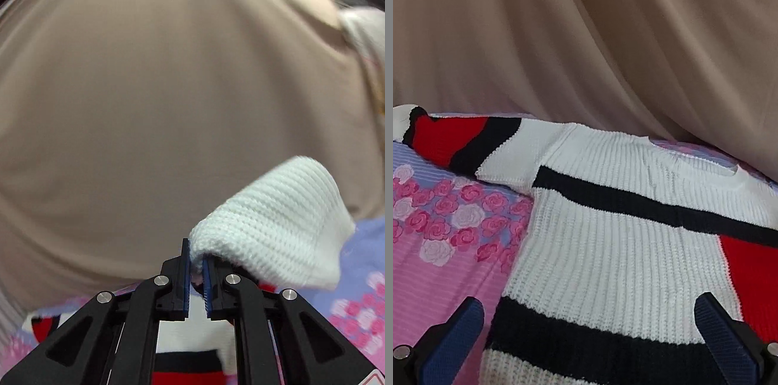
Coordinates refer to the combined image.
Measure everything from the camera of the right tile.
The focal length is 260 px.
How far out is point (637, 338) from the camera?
0.561 ft

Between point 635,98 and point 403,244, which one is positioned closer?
point 403,244

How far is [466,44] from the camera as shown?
413mm

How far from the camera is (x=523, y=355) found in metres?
0.14

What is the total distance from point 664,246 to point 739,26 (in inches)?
15.21

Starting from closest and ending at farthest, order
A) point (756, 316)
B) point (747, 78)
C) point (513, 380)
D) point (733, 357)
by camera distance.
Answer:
point (733, 357) → point (513, 380) → point (756, 316) → point (747, 78)

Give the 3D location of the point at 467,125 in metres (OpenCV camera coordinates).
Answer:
(-0.178, -0.105, 0.360)

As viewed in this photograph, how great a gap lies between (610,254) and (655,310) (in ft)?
0.22

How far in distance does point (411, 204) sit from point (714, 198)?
404 millimetres

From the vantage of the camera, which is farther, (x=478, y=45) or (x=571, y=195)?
(x=478, y=45)

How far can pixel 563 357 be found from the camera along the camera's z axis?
151mm

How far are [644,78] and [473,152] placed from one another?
0.32 meters

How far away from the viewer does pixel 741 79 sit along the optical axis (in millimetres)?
369

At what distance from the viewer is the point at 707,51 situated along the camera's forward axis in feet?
1.16

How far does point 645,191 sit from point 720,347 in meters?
0.26

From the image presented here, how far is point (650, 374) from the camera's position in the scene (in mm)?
147

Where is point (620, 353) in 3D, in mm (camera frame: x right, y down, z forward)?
(25, 114, 159)

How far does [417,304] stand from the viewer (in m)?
0.16

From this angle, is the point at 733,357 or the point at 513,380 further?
the point at 513,380

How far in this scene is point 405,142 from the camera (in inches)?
13.03

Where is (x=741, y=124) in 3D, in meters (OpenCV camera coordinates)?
(0.297, -0.139, 0.425)

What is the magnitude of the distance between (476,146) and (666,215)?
0.26 meters

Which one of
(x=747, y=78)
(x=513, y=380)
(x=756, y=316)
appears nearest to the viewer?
(x=513, y=380)
